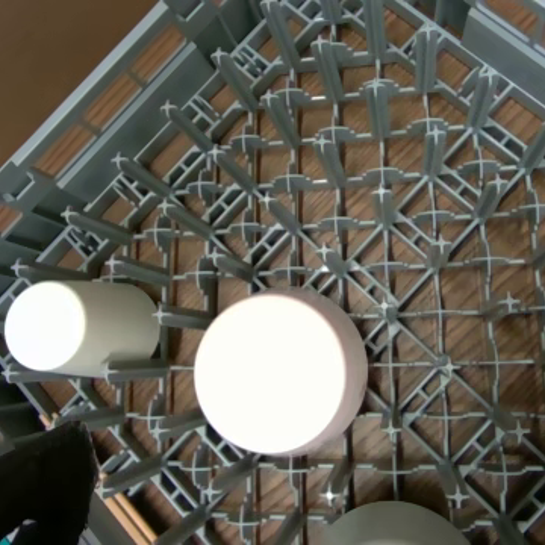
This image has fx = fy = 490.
**Hey, is the rack at column 527, row 288 within 600 mm of your fingertips right now? True or false?**
True.

